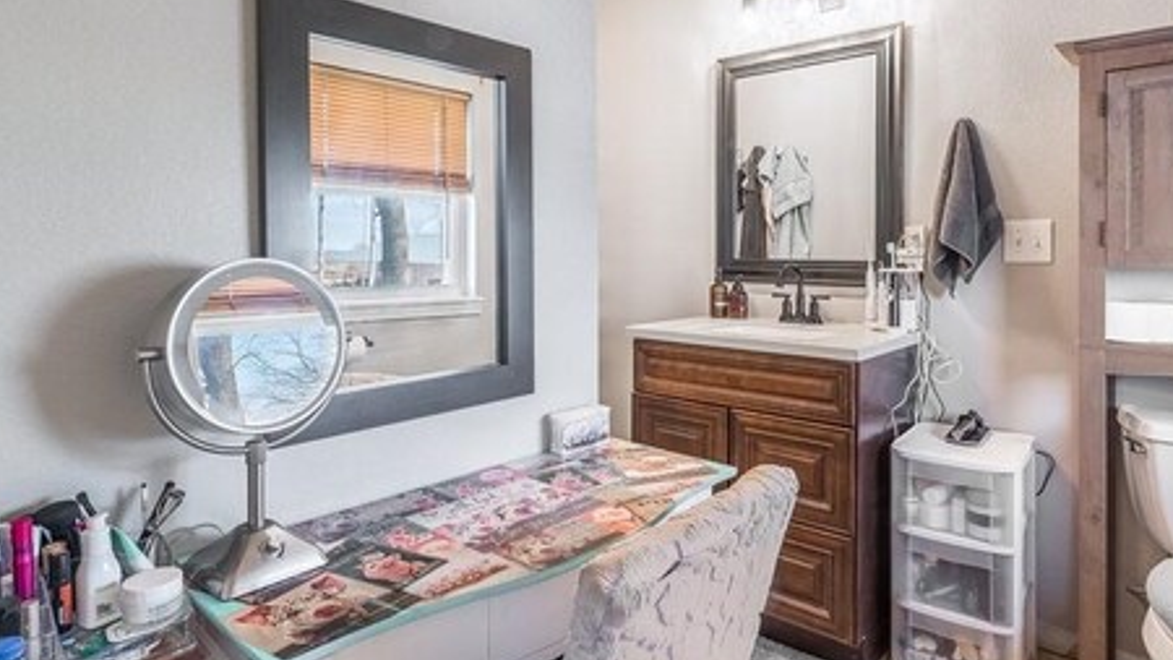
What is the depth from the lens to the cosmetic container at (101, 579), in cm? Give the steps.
Edges: (101, 514), (96, 629)
True size across the line of sight ≈ 14.2 cm
Size in the image = √((101 - 96)² + (629 - 514)²) = 115 px
Focal length ≈ 670 px
Depth = focal length · true size / size in the image = 670 · 14.2 / 115 = 82.7 cm
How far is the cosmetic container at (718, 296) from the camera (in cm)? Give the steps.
Edges: (719, 268), (719, 318)
True size across the line of sight ≈ 19.9 cm
Size in the image = 318 - 268 = 50 px
Depth = focal length · true size / size in the image = 670 · 19.9 / 50 = 266.7 cm
